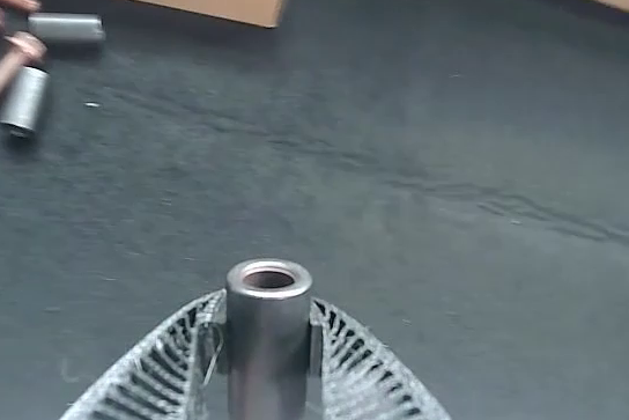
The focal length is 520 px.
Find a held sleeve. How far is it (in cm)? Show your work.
Position in the image: (268, 356)
Edges: (223, 345), (310, 348)
Size in pixels = √((310 − 223)² + (348 − 345)²) = 87 px
Actual size ≈ 2.1 cm
Depth = focal length × actual size / size in pixels = 520 × 2.1 / 87 = 12.6 cm
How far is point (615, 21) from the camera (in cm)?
41.2
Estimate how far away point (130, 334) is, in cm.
27.9
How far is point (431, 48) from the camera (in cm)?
36.7
